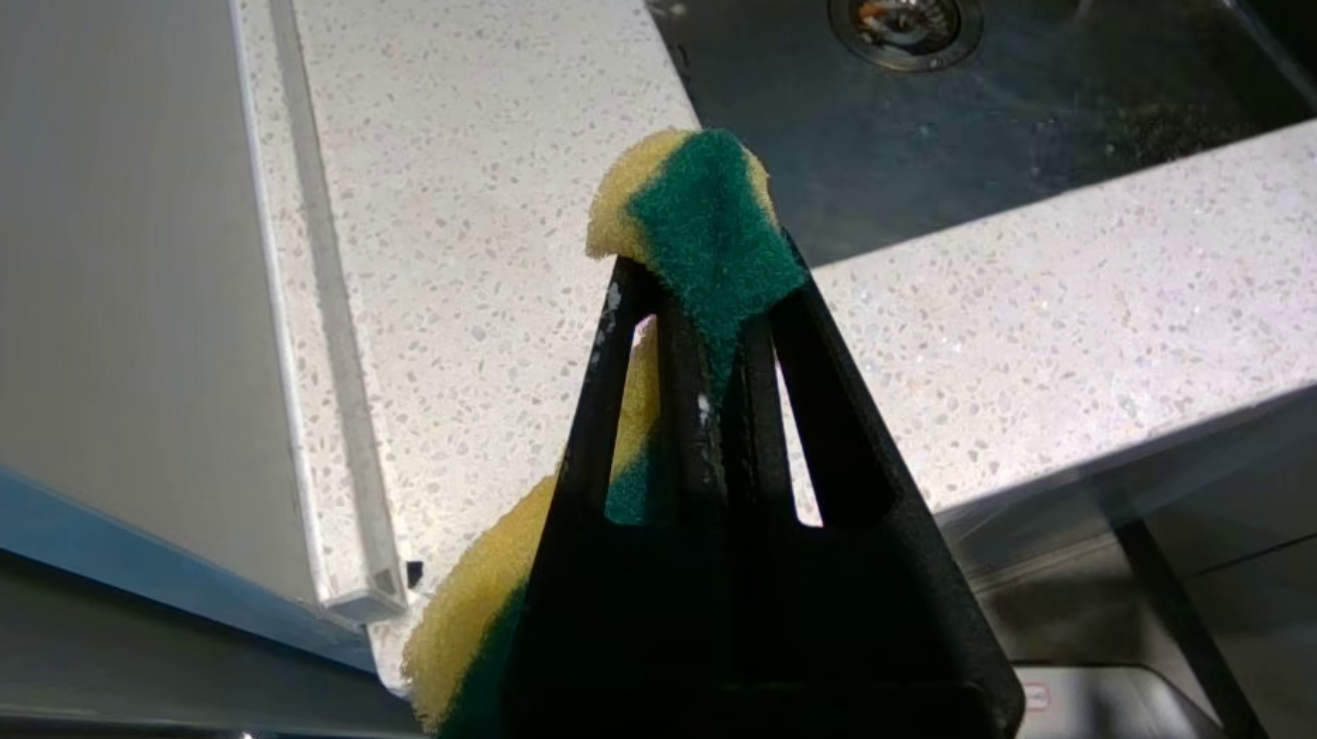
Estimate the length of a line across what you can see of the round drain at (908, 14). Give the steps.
Actual span ≈ 11.5 cm
Edge pixels: (829, 14), (981, 14)
Apparent span = 981 − 829 = 152 px
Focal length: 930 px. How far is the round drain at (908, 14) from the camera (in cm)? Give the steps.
Distance from the camera = focal length × actual span / apparent span = 930 × 11.5 / 152 = 70.4 cm
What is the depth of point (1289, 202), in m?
0.347
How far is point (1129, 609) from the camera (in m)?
1.041
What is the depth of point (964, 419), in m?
0.305
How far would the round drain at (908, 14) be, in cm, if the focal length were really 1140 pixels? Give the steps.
Distance from the camera = focal length × actual span / apparent span = 1140 × 11.5 / 152 = 86.2 cm
